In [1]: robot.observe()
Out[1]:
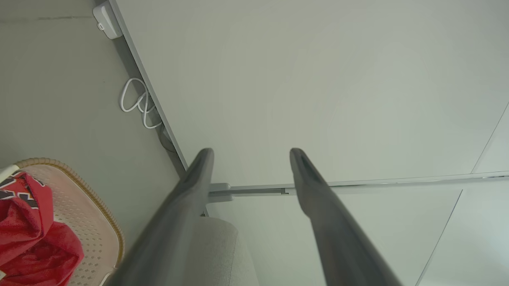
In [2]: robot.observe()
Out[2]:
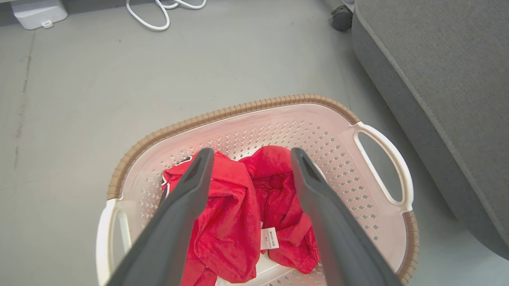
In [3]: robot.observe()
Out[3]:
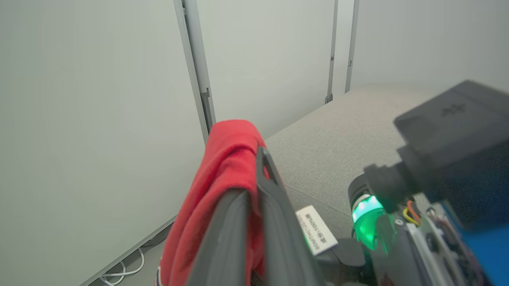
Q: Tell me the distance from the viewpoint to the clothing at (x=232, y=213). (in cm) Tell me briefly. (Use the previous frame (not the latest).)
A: About 23.4 cm.
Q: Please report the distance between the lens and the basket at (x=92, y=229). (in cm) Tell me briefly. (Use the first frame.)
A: The camera is 42.8 cm from the basket at (x=92, y=229).
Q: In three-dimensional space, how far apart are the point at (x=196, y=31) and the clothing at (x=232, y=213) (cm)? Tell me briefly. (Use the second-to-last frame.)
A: ~44.3 cm
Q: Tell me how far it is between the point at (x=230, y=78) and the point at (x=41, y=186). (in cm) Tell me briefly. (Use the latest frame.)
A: Around 63.7 cm, point to point.
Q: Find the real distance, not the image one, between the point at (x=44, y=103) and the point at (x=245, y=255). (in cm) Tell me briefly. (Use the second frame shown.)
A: Approximately 44.8 cm.
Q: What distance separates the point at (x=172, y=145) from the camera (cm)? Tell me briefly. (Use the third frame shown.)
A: About 69.7 cm from the camera.
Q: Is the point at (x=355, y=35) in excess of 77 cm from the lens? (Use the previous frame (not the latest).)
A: No.
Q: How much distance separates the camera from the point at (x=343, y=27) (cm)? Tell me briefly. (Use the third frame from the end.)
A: Depth: 54.5 cm.
